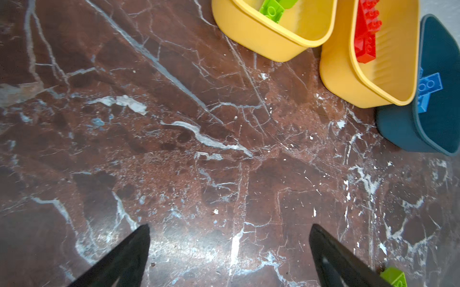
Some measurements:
I want to point straight at the sorted green brick at (x=273, y=13). In my camera view, up or down?
up
what depth is the sorted green brick at (x=273, y=13) at
I need it in cm. Number only.
23.3
right of the claw: the sorted green brick at (x=273, y=13)? Reply YES or NO.
YES
